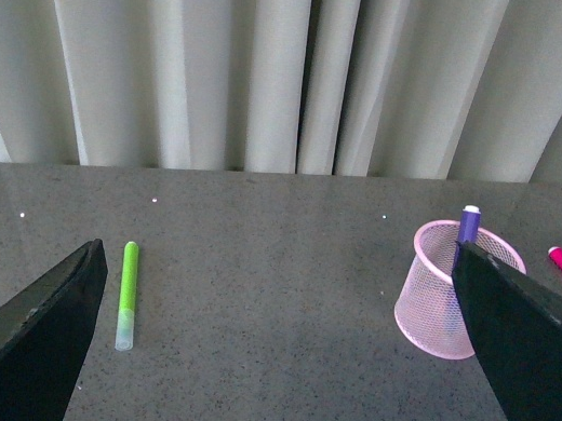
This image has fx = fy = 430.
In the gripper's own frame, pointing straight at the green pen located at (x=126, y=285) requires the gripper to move down.
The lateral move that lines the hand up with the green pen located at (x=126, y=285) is 12.0 cm left.
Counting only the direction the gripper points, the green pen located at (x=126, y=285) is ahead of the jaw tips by 24.4 cm.
